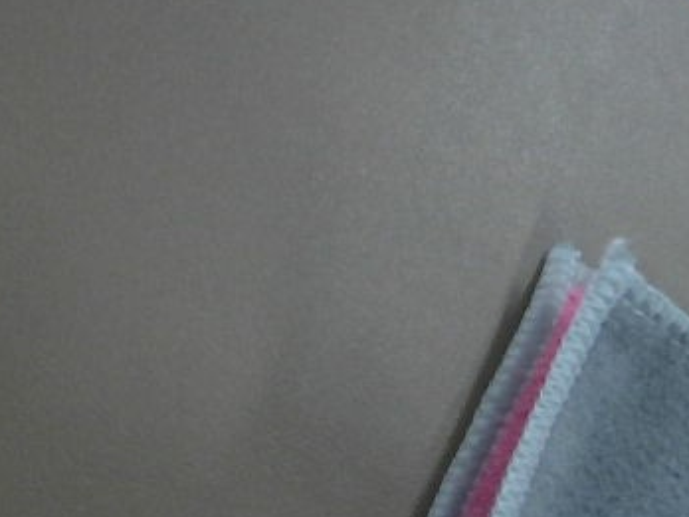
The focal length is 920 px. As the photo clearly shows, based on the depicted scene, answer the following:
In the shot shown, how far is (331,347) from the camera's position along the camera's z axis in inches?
6.50

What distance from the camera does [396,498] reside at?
0.164 meters

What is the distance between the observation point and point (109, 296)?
0.502 ft

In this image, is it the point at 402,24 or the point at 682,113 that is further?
the point at 682,113

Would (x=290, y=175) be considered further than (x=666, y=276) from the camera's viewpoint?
No

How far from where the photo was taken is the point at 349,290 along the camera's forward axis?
16.9 centimetres

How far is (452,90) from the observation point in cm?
18.5

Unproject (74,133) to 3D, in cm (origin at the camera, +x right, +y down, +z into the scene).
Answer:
(-4.4, -2.0, 15.6)

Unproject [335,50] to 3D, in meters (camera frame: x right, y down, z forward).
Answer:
(-0.001, -0.039, 0.177)

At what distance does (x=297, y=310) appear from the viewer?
0.539 ft

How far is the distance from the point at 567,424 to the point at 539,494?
1.5 centimetres

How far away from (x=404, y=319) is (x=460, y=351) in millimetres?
13

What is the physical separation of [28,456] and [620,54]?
0.478ft

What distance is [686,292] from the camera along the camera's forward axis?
19.7 cm

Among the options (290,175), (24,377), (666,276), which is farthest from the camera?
(666,276)

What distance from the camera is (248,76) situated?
0.169m

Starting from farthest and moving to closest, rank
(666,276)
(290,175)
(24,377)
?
(666,276)
(290,175)
(24,377)

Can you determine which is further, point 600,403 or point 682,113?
point 682,113

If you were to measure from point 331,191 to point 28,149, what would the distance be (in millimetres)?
51

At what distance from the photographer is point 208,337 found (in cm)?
15.8

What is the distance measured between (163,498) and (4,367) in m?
0.032

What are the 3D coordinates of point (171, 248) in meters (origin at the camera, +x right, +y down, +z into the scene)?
(-0.029, -0.002, 0.158)

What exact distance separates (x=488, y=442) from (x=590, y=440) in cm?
2.3
